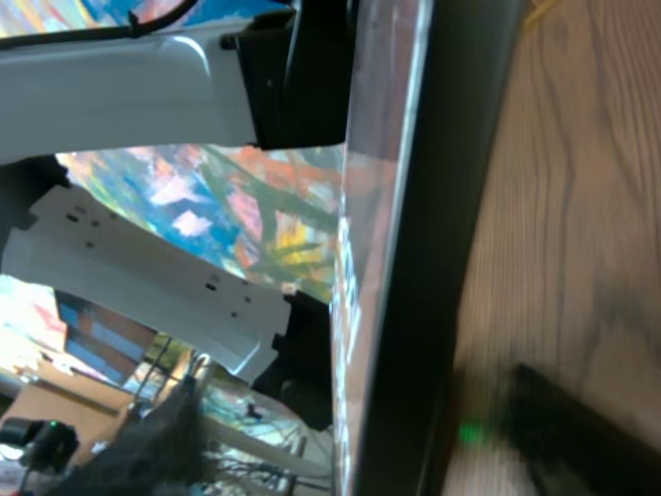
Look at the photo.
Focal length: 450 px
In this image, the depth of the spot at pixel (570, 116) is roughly 0.443 m.
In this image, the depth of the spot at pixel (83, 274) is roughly 0.304 m.
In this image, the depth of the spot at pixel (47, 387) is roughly 3.652 m.
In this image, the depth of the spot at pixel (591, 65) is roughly 0.454 m.
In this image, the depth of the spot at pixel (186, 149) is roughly 1.069 m.
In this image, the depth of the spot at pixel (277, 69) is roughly 0.213 m.
